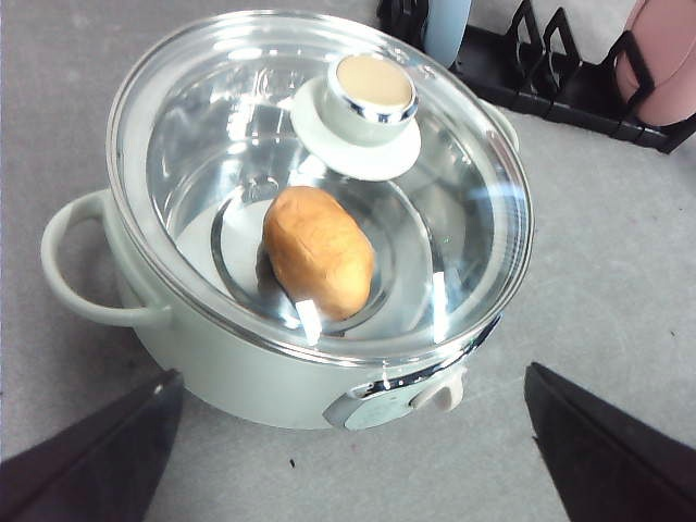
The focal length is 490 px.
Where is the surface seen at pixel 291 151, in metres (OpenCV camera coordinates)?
(-0.054, -0.084, 0.383)

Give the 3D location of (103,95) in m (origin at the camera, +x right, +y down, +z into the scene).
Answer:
(-0.225, -0.144, 0.432)

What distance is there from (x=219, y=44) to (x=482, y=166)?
7.29 inches

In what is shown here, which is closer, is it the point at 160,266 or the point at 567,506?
the point at 567,506

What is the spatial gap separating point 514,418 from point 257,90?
314mm

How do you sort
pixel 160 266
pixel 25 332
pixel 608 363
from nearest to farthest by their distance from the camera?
pixel 160 266, pixel 25 332, pixel 608 363

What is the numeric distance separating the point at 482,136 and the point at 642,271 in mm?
302

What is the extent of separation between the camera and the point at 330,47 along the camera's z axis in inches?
13.30

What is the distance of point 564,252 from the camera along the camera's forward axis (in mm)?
506

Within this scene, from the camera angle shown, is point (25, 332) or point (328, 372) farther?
point (25, 332)

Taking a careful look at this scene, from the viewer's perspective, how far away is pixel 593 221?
1.787ft

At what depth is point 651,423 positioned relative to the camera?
430 millimetres

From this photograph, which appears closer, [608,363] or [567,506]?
[567,506]

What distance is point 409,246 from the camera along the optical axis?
39.4cm

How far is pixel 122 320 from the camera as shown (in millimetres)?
223

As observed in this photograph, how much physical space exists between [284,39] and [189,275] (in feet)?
0.603

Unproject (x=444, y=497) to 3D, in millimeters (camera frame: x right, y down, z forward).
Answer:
(57, 166, 347)

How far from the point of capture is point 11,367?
12.10 inches

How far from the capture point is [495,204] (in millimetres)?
323

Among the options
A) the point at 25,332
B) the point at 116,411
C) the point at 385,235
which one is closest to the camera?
the point at 116,411

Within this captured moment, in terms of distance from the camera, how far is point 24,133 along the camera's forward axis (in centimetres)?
39.1

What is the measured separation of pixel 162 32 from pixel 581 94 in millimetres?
494

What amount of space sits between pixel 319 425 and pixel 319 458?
0.194 feet
